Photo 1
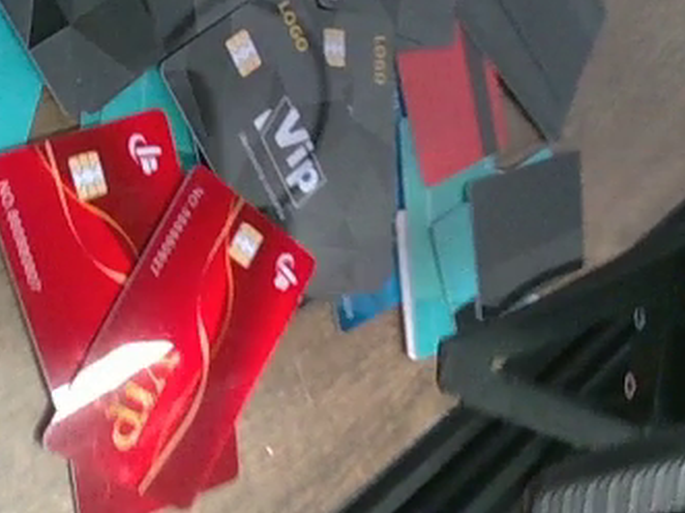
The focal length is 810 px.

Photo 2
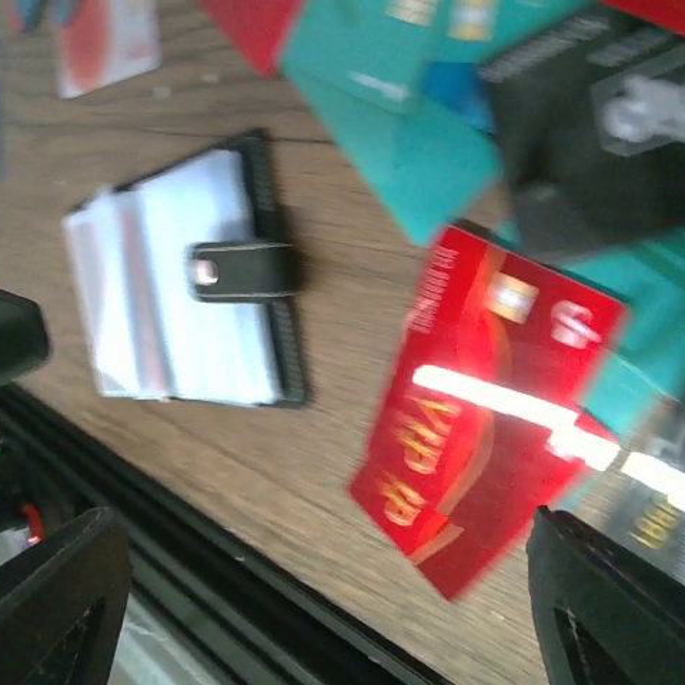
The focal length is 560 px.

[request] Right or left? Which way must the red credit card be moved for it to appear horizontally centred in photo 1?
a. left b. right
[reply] b. right
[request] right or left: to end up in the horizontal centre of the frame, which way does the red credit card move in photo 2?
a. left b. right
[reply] a. left
